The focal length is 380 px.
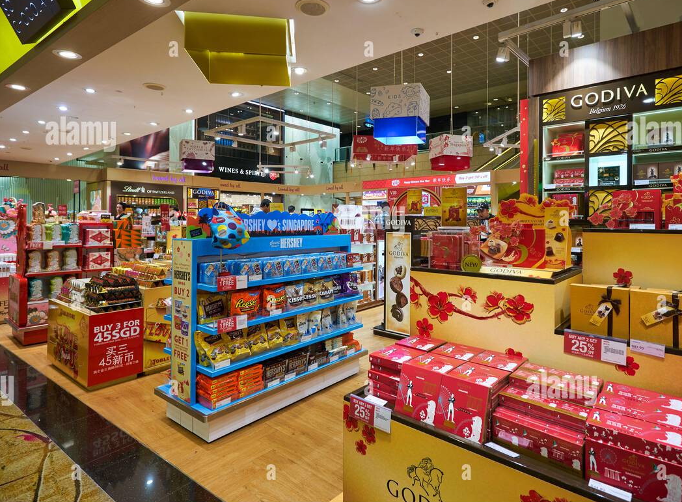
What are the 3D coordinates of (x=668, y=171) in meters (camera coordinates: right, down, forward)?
(3.74, -0.90, 4.07)

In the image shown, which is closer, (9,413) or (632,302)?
(632,302)

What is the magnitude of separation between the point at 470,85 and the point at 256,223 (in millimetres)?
11486

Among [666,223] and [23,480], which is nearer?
[666,223]

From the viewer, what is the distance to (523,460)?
127 centimetres

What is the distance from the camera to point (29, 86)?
4464 millimetres

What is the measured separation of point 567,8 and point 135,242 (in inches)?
408

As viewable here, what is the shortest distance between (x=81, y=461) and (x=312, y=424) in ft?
5.48

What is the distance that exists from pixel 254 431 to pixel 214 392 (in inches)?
19.7

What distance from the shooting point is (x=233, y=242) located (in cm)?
307

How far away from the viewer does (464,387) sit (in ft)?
4.75

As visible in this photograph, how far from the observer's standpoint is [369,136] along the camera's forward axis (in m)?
7.96

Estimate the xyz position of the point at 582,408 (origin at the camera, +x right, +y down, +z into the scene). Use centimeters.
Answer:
(87, 57, 132)

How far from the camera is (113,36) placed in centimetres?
319

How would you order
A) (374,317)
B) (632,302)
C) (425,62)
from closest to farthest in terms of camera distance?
(632,302) → (374,317) → (425,62)

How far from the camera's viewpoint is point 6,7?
9.93 feet

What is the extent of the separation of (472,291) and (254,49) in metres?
2.64

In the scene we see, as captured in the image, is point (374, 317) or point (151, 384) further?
point (374, 317)

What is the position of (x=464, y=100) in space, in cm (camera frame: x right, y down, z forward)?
(476, -573, 1422)

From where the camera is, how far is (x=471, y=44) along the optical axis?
29.8 feet

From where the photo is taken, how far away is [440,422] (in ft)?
4.89

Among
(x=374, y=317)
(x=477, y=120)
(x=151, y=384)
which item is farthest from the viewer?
(x=477, y=120)

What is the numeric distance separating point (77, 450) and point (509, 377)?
317 centimetres
